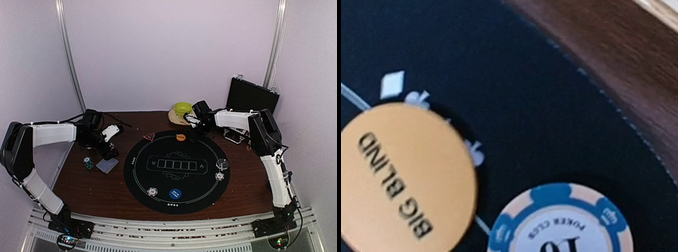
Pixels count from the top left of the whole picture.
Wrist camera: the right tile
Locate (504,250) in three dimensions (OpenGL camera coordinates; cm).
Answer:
(-0.2, -3.4, -9.8)

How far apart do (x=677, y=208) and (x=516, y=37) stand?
0.232 ft

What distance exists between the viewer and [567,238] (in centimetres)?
9.7

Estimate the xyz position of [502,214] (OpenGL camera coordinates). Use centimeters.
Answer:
(-0.2, -2.4, -9.9)

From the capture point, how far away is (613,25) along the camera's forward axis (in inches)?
4.35

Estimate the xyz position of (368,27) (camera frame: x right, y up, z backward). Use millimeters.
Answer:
(-47, 32, -115)

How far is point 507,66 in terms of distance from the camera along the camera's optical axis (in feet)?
0.359

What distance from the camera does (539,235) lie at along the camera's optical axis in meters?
0.097

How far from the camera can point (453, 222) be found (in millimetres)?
103

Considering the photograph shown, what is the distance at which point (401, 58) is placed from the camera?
11.3 centimetres

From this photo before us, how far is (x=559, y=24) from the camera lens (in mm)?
112

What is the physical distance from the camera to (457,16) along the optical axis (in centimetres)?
11.2

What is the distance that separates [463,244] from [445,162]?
25 millimetres

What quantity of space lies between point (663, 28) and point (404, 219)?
99 mm

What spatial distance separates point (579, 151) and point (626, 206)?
2.1 cm

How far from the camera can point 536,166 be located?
0.346ft

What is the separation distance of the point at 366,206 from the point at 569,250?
6.0cm
